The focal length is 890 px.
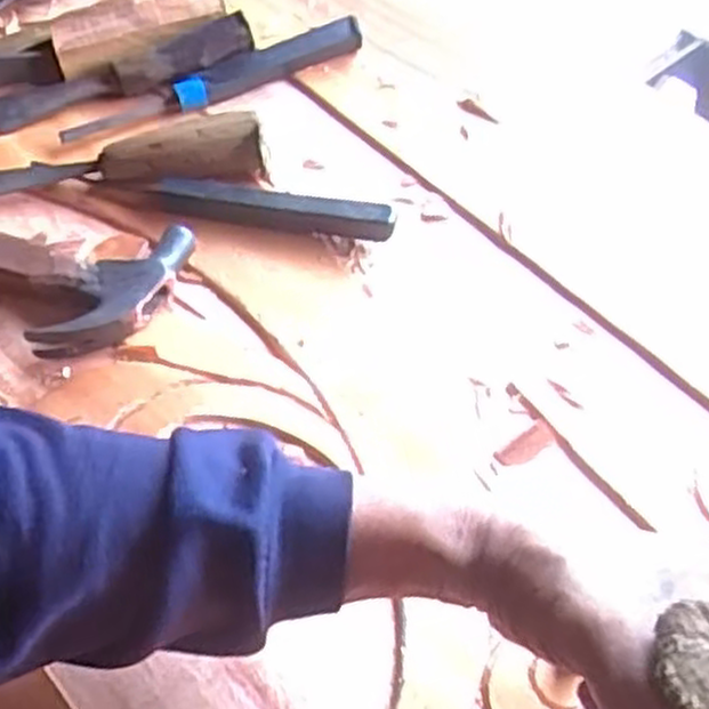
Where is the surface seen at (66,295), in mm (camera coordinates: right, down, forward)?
(-171, -35, 525)

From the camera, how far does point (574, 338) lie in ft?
1.745

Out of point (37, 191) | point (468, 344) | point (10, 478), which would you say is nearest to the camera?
point (10, 478)

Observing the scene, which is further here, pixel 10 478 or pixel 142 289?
pixel 142 289

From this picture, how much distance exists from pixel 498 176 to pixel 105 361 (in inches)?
11.50

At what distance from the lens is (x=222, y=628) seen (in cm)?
36.9

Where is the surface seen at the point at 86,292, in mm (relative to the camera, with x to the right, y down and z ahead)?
(-158, -36, 521)

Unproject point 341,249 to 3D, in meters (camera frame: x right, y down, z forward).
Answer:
(-0.008, -0.067, 0.570)

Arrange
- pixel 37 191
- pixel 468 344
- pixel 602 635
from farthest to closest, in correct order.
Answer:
1. pixel 37 191
2. pixel 468 344
3. pixel 602 635

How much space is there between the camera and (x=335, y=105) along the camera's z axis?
0.638 meters

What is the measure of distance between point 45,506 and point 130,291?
206 millimetres

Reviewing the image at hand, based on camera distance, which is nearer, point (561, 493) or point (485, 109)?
point (561, 493)

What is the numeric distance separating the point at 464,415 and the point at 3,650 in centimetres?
27.1

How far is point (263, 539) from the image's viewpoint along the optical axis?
328 mm

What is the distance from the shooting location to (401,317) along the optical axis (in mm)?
539

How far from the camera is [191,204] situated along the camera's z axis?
573 mm

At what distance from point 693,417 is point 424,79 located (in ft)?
1.001

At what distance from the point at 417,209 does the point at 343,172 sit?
0.064m

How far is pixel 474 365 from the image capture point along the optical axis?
521 millimetres

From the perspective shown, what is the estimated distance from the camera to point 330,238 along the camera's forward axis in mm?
568

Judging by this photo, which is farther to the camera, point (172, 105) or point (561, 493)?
point (172, 105)

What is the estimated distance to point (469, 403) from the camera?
50.9 centimetres

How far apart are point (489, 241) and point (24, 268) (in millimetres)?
288
